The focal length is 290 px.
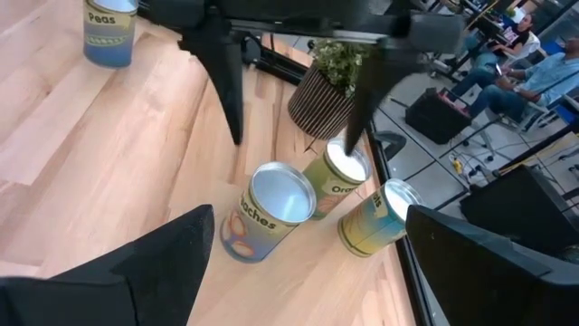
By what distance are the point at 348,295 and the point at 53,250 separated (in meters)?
0.322

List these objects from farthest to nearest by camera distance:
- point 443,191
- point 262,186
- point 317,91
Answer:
point 443,191
point 317,91
point 262,186

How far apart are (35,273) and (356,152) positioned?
357mm

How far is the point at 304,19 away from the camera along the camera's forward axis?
170 millimetres

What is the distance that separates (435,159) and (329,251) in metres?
2.733

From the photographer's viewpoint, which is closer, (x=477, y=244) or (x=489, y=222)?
(x=477, y=244)

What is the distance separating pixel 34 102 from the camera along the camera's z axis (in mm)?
363

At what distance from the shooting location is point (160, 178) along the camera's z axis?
1.251ft

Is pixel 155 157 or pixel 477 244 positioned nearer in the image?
pixel 477 244

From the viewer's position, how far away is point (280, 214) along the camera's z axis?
0.863ft

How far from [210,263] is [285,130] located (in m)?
0.325

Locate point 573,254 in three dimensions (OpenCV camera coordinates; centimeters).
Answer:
(177.1, 55.0, 180.1)

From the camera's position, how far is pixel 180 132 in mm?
444

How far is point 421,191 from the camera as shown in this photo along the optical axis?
2298 mm

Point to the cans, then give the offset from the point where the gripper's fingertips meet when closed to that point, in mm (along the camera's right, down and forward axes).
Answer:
(272,208), offset (-24, 21, 154)

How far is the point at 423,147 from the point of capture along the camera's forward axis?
2.820m

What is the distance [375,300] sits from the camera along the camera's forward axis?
425 millimetres

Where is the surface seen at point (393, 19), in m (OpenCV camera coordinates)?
(0.065, -0.089, 0.178)
